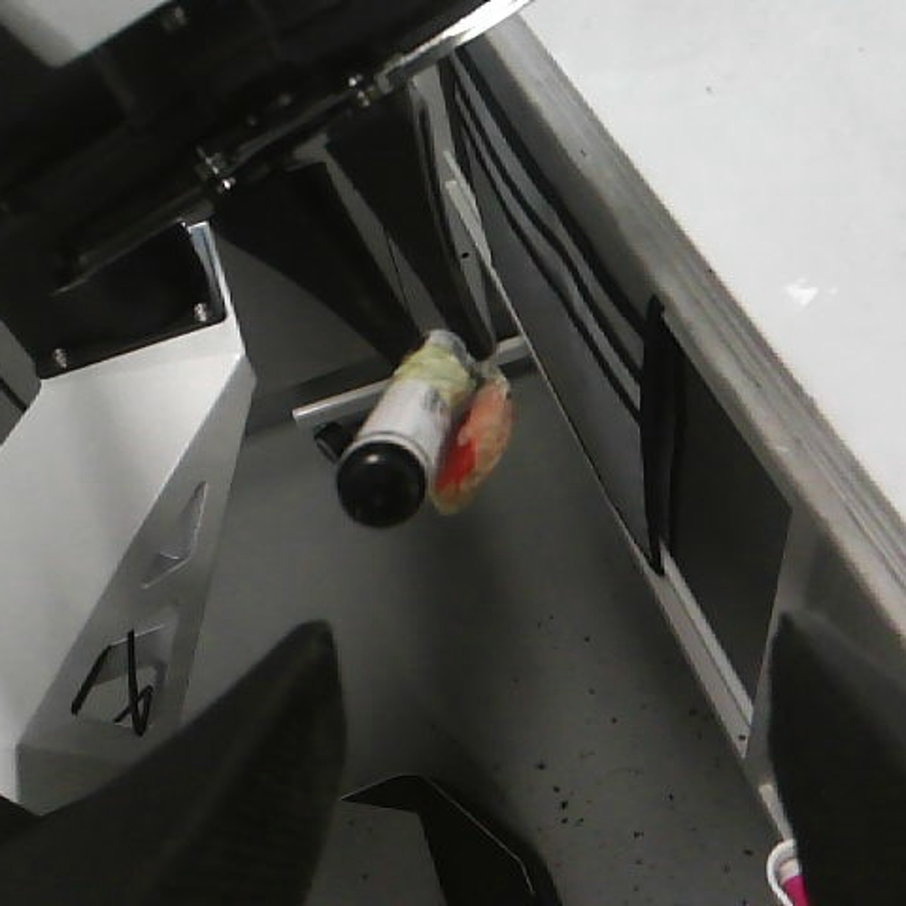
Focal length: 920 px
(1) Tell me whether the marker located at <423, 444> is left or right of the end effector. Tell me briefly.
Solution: Should be left.
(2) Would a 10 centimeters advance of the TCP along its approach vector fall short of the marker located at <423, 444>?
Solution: no
